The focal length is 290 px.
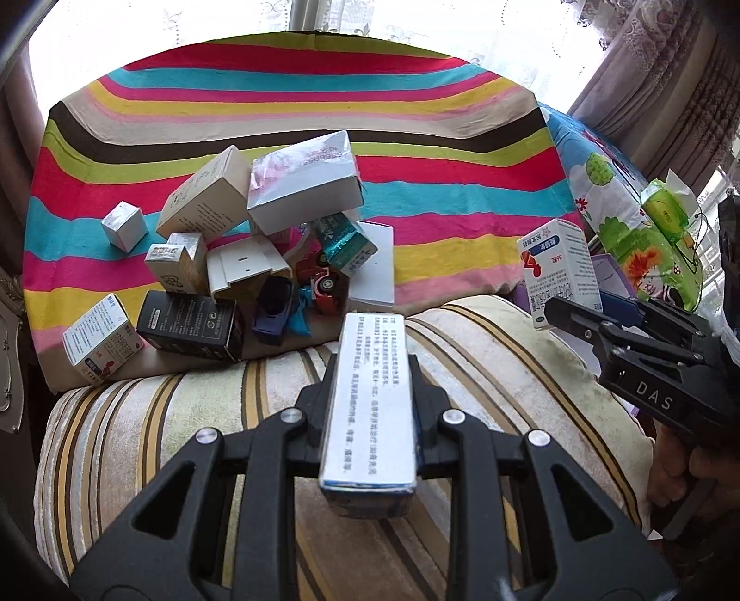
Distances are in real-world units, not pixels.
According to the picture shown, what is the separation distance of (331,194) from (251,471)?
178 millimetres

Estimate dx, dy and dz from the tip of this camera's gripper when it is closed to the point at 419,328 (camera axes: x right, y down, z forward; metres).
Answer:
(0.035, -0.008, 0.080)

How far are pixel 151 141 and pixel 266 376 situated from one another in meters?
0.403

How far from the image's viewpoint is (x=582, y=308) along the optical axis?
14.3 centimetres

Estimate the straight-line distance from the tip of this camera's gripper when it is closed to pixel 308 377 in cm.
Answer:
5.0

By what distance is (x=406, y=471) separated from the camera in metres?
0.063

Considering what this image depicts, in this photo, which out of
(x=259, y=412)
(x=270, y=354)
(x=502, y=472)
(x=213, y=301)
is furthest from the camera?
(x=270, y=354)

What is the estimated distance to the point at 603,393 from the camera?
141 millimetres

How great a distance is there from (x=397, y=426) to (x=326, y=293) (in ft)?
0.474

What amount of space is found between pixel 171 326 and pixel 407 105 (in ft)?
1.821

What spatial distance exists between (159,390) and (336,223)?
0.174 metres

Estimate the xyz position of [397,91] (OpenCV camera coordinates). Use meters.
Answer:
(0.051, -0.421, 0.494)

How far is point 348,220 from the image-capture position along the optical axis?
0.201 meters

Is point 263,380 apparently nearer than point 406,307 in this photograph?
Yes

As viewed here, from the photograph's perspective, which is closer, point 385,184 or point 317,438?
point 317,438

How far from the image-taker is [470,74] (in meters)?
0.476

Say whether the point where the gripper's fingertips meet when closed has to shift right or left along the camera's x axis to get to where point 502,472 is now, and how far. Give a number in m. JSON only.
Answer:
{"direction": "right", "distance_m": 0.038}

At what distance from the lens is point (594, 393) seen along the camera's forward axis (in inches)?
5.54

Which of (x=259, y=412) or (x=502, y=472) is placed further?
(x=259, y=412)

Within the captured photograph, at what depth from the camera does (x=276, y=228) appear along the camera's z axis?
0.211 metres

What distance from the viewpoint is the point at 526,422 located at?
4.83 inches

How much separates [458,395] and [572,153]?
668 millimetres

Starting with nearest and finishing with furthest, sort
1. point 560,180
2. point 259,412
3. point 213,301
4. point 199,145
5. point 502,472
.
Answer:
point 502,472, point 259,412, point 213,301, point 199,145, point 560,180

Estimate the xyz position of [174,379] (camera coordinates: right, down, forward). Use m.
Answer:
(-0.143, 0.063, 0.163)

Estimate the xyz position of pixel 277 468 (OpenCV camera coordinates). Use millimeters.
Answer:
(-23, 43, 58)

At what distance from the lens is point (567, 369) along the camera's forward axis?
159 mm

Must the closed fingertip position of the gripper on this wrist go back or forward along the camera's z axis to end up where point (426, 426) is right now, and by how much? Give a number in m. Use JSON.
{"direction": "back", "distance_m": 0.051}
